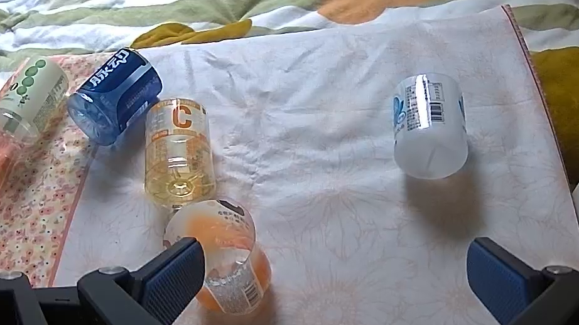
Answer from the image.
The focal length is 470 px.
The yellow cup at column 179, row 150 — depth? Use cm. Approximately 35.7 centimetres
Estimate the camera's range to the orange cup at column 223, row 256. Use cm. Approximately 27.6 centimetres
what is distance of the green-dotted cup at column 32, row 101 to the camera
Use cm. Approximately 41.6 centimetres
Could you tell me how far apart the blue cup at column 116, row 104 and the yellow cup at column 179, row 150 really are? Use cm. Approximately 10.4 centimetres
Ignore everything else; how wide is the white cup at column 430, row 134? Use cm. Approximately 5.8 centimetres
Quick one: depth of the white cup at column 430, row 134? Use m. Approximately 0.353 metres
